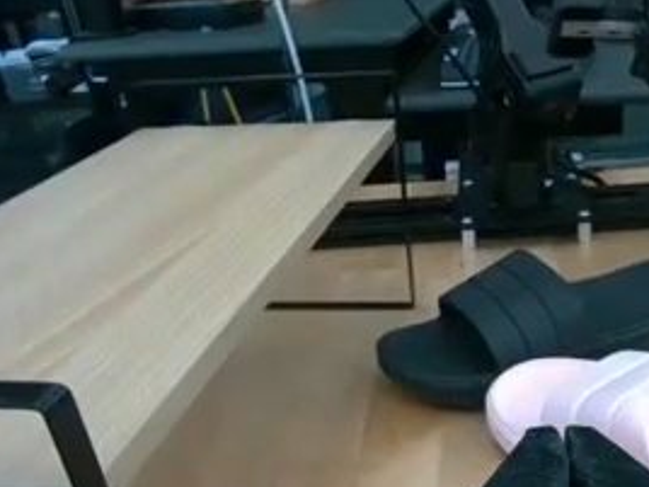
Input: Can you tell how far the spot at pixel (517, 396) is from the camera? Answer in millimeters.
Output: 426mm
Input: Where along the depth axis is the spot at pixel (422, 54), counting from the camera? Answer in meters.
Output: 1.058m
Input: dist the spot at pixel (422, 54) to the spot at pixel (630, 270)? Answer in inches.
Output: 23.2in
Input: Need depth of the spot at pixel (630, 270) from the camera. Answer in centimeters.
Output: 53.8cm
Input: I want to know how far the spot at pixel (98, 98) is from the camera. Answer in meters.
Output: 1.152m
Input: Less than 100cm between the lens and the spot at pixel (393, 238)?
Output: yep
